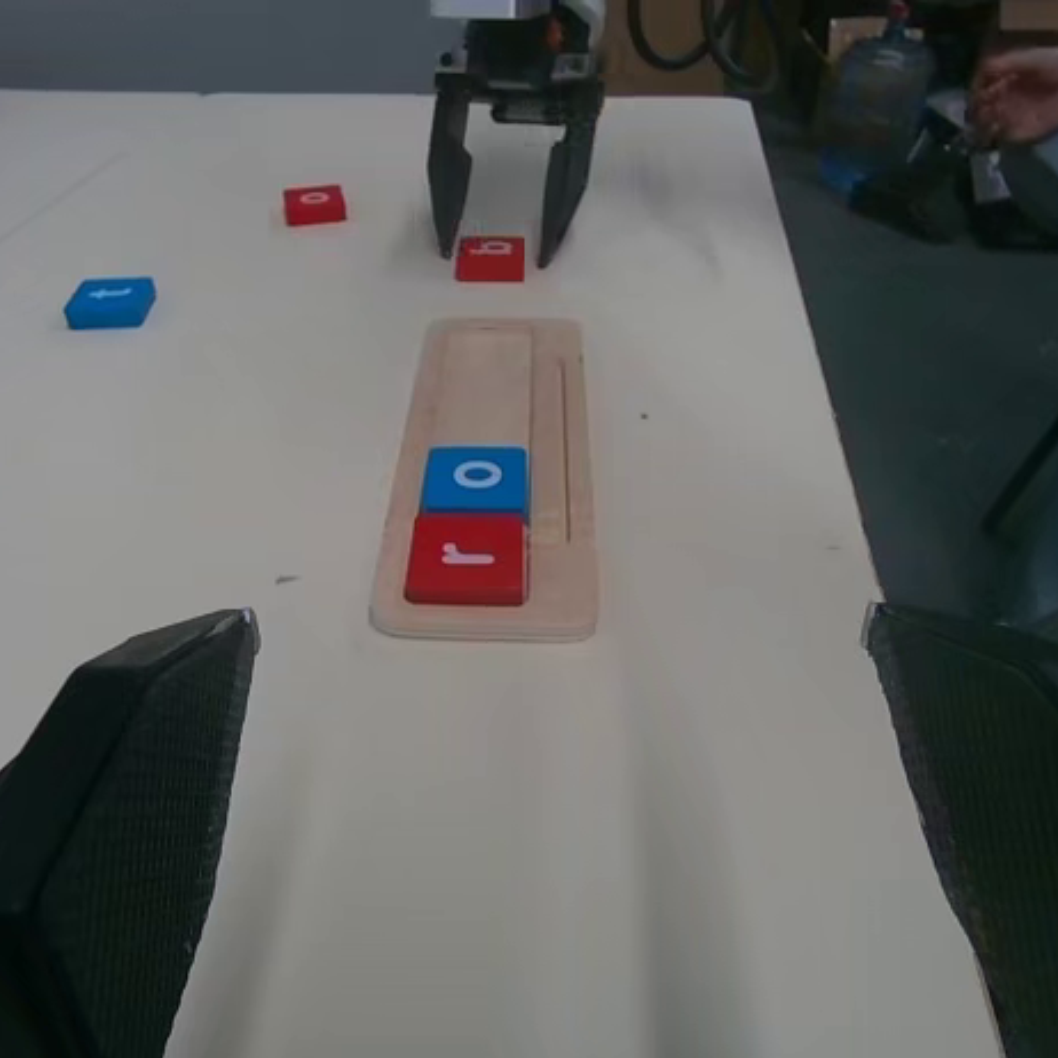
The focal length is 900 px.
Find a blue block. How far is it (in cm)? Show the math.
Location: (108, 303)
Edges: (67, 306), (154, 301)
Apparent size = √((154 − 67)² + (306 − 301)²) = 87 px
Physical size ≈ 3.6 cm
Distance = focal length × physical size ÷ apparent size = 900 × 3.6 ÷ 87 = 37.2 cm
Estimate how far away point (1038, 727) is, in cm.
7.3
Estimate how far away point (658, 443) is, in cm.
32.1
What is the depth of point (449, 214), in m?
0.432
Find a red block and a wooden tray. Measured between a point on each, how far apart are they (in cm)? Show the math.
Red block: pixel (470, 559), depth ≈ 26.1 cm
Wooden tray: pixel (500, 383), depth ≈ 35.3 cm
Gap across the image ≈ 6.8 cm
Depth gap = 35.3 − 26.1 = 9.2 cm
Total distance = √(gap across the image² + depth gap²) = √(6.8² + 9.2²) = 11.4 cm
